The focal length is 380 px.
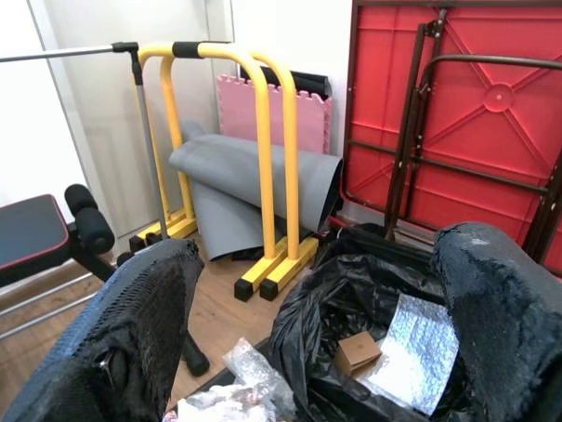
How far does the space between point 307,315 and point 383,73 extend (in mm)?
689

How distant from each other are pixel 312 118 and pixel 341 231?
45.4 cm

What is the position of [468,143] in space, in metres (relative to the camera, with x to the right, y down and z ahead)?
(0.482, -0.173, 0.964)

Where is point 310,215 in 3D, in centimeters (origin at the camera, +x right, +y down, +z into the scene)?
(9.4, 1.2, 118.5)

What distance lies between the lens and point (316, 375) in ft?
2.406

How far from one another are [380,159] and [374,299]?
45.3 cm

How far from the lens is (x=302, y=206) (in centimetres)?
117.8

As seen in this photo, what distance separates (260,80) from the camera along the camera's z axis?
3.196 feet

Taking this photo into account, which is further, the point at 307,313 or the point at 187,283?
the point at 307,313

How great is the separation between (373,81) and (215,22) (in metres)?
0.717

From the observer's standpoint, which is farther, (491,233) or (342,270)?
(342,270)

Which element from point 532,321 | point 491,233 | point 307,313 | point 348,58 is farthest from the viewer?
point 348,58

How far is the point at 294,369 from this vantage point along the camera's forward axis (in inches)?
29.24

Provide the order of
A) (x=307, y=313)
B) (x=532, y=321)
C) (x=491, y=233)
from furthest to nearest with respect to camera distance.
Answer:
(x=307, y=313), (x=491, y=233), (x=532, y=321)

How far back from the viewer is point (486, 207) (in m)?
0.996

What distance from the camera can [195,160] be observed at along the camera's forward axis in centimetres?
125.5

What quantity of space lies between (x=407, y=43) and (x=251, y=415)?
96.2 cm

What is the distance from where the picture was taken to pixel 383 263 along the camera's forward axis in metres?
0.909

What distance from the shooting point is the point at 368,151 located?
117.4 cm

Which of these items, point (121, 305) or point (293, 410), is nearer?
point (121, 305)

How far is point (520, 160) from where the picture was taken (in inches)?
35.53

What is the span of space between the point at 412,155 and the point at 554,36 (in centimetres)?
39.5

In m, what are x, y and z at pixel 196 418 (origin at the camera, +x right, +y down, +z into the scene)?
(-0.180, 0.443, 0.802)
